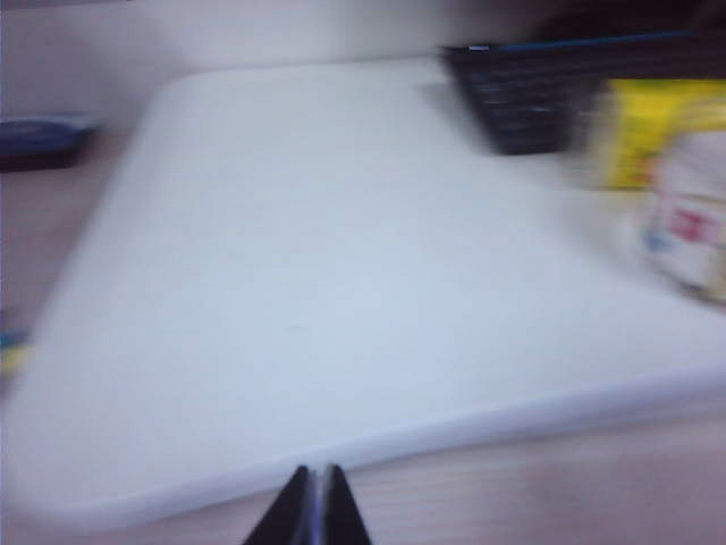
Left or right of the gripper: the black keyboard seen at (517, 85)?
right

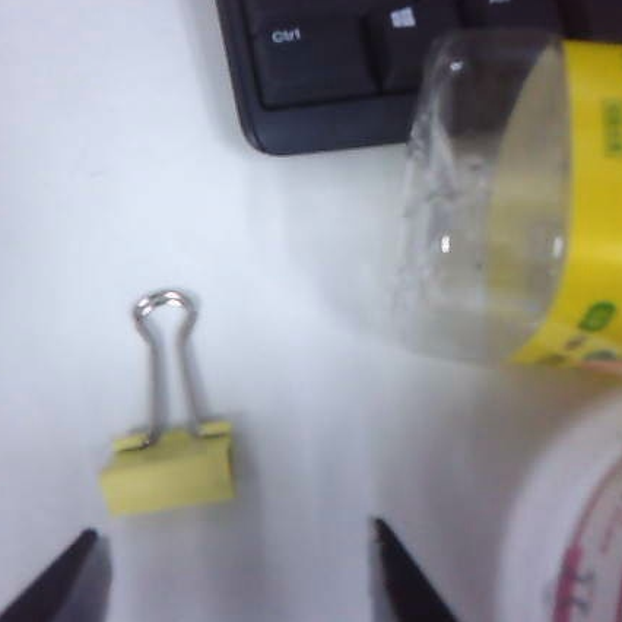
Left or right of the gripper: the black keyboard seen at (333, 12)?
right

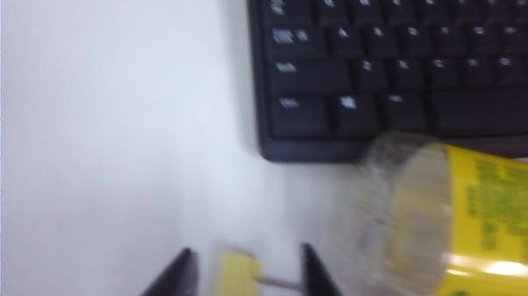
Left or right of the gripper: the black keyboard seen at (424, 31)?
right

